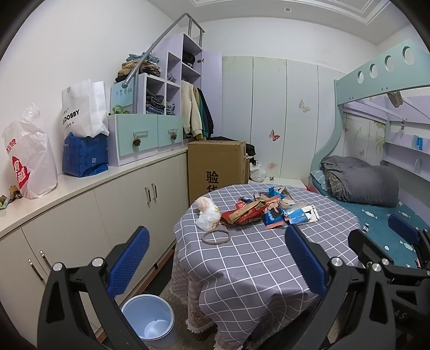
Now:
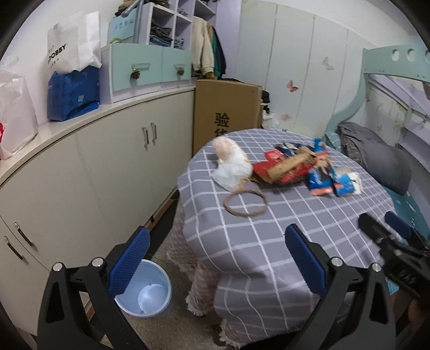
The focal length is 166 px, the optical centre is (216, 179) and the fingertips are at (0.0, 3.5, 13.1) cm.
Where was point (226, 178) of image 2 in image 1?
[203, 223]
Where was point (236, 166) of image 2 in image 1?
[209, 215]
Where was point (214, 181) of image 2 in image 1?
[196, 226]
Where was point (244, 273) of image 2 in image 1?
[212, 275]
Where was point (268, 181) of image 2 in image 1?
[231, 223]
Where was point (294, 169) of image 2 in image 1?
[247, 213]
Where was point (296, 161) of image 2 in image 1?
[249, 208]
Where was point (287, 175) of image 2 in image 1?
[243, 217]
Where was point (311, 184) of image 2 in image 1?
[266, 221]
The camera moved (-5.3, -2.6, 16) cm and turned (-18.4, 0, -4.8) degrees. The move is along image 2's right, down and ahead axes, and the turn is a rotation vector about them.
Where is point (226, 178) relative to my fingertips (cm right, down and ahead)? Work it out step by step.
Same point in image 1: (203, 223)
Lens distortion: small
Corrected for the turn = (203, 223) rotated by (18.4, 0, 4.8) degrees = (202, 168)
Disparity in x = 202 - 226 = -24 px
Pixels from centre = 202 - 216 = -14 px
Depth = (focal length * move right - pixels from centre * move ahead) / disparity = (166 * (-5.3) - (-14) * 16) / (-24) = (-879.8 - (-224)) / (-24) = -655.8 / (-24) = 27.3 cm
Right of the camera = (x - centre x) * depth / focal length = (226 - 216) * 27.3 / 166 = 1.6 cm
Down from the camera = (y - centre y) * depth / focal length = (178 - 179) * 27.3 / 166 = -0.2 cm
From the fingertips = (right, down, depth) - fingertips = (1.6, -0.2, 27.3) - (0.0, 3.5, 13.1) = (1.6, -3.7, 14.2) cm
Between the fingers? no
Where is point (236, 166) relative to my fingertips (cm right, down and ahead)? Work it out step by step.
Same point in image 1: (209, 215)
Lens distortion: small
Corrected for the turn = (209, 215) rotated by (18.4, 0, 4.8) degrees = (208, 160)
Disparity in x = 208 - 236 = -28 px
Pixels from centre = 208 - 216 = -8 px
Depth = (focal length * move right - pixels from centre * move ahead) / disparity = (166 * (-5.3) - (-8) * 16) / (-28) = (-879.8 - (-128)) / (-28) = -751.8 / (-28) = 26.8 cm
Right of the camera = (x - centre x) * depth / focal length = (236 - 216) * 26.8 / 166 = 3.2 cm
Down from the camera = (y - centre y) * depth / focal length = (166 - 179) * 26.8 / 166 = -2.1 cm
From the fingertips = (right, down, depth) - fingertips = (3.2, -2.1, 26.8) - (0.0, 3.5, 13.1) = (3.2, -5.6, 13.7) cm
Between the fingers? no
